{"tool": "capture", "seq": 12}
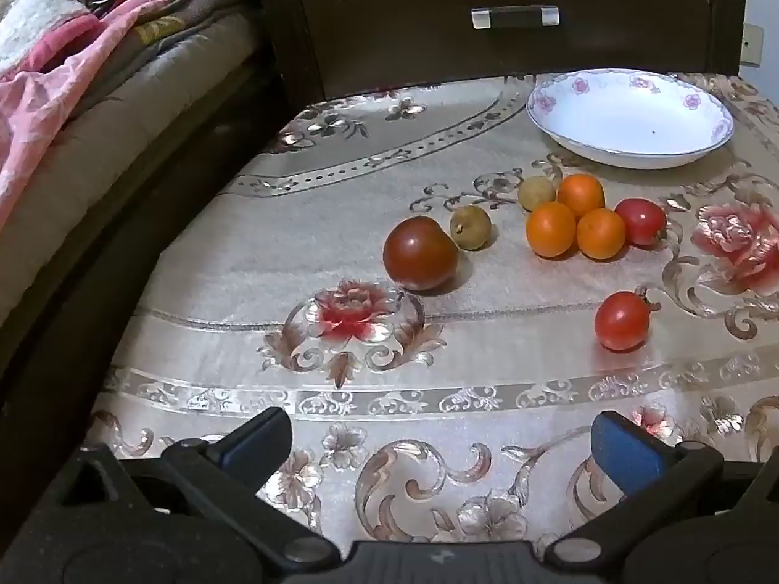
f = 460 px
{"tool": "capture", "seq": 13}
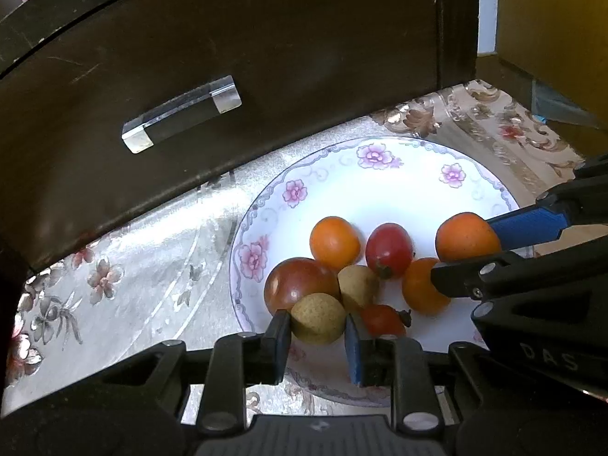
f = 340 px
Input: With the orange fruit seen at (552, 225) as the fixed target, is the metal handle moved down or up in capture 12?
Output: down
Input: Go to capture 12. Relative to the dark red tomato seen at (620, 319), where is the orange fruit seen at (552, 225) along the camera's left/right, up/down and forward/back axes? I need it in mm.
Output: left by 21 millimetres; up by 54 millimetres; forward by 52 millimetres
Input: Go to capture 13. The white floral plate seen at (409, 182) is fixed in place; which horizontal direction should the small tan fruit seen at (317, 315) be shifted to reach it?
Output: right
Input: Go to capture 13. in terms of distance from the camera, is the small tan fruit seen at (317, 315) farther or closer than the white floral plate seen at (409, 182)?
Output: closer
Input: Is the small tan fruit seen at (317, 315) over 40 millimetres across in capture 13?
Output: no
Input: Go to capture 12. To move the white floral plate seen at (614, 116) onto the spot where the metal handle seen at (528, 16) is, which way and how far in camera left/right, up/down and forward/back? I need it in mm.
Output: left by 71 millimetres; up by 117 millimetres; forward by 15 millimetres
